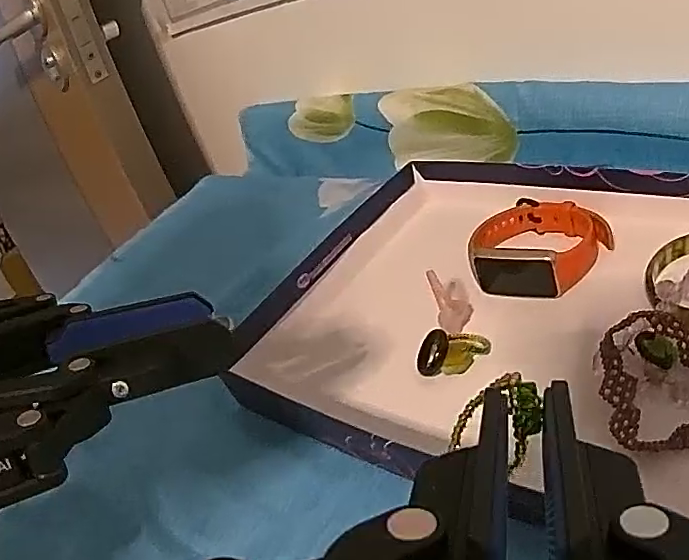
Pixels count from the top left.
Of the spot at (670, 139) and the spot at (197, 305), which lies nearer to the camera?
Answer:
The spot at (197, 305).
Work out how far the spot at (385, 375) is from the camera's viewpoint. Give it in inches. No need to be exact.
Answer:
11 inches.
how far away is the spot at (26, 0) from the camera in this shot
Give it in inches. No need to be exact.
Answer:
22 inches.
